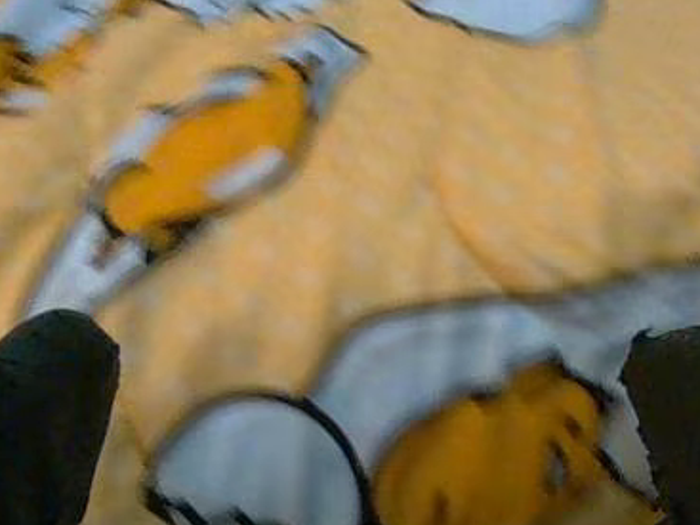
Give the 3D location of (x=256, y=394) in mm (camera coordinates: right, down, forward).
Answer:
(-42, 59, 343)

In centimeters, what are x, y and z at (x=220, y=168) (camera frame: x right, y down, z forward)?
(-6.7, -4.8, 39.9)

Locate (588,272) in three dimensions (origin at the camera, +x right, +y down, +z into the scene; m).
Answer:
(0.112, 0.005, 0.369)

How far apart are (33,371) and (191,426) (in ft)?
0.866

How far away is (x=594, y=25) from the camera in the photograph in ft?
1.574

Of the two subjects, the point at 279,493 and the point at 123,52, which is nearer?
the point at 279,493

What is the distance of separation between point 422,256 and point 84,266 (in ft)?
0.523

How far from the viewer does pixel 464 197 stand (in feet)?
1.271

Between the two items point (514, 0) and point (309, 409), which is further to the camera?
point (514, 0)

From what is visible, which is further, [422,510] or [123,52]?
[123,52]

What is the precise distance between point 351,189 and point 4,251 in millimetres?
175

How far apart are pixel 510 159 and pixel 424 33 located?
0.128m

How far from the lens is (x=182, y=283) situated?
0.353 m

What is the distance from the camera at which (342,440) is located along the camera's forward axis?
0.351 metres

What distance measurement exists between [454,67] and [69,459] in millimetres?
406

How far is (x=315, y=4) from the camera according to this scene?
1.744 feet

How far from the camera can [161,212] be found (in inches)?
14.86

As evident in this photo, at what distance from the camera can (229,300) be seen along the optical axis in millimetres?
352

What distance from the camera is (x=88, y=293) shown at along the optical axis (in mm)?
342

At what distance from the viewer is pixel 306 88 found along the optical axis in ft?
1.456

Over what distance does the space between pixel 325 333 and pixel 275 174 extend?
0.304 feet
